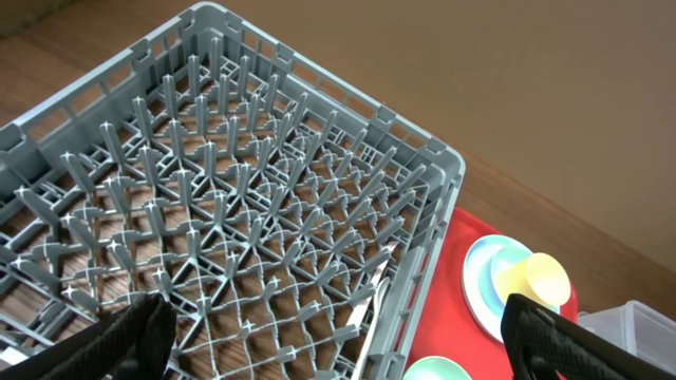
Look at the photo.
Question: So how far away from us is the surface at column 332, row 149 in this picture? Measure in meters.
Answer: 0.595 m.

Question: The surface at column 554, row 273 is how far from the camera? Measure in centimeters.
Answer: 49.8 cm.

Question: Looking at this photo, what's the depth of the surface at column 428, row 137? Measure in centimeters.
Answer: 54.8 cm.

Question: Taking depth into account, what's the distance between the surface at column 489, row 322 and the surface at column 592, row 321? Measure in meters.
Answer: 0.184 m.

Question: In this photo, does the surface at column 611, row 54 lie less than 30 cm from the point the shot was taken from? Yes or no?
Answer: No.

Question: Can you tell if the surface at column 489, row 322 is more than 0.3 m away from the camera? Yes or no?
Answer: Yes.

